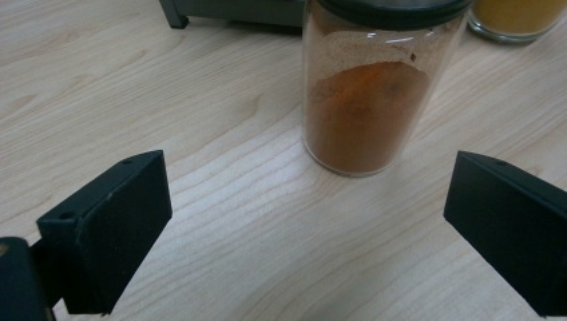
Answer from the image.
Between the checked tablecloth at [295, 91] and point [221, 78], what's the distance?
Not visible.
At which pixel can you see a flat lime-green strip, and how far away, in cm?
Not found.
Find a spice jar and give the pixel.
[515, 20]
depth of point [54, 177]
16.9 cm.
